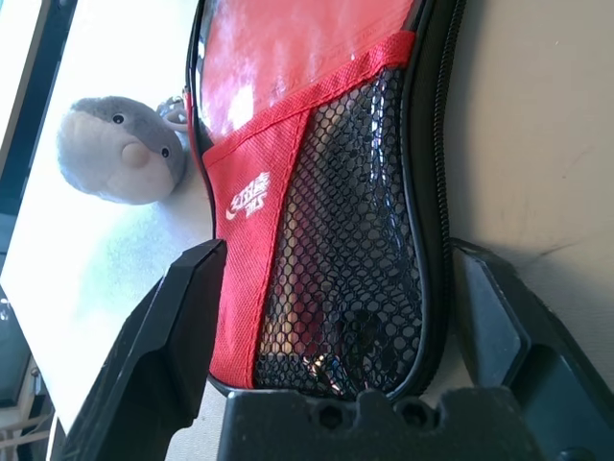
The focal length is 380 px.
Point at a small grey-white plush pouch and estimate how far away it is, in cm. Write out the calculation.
Position in the image: (120, 148)
Endpoints: (106, 199), (137, 100)
Span in pixels = sqrt((137 - 106)^2 + (199 - 100)^2) = 104 px
Real span: about 6.5 cm
Distance from the camera = focal length * real span / span in pixels = 380 * 6.5 / 104 = 23.8 cm
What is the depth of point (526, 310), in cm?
8.1
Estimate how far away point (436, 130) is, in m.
0.132
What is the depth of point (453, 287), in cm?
11.7
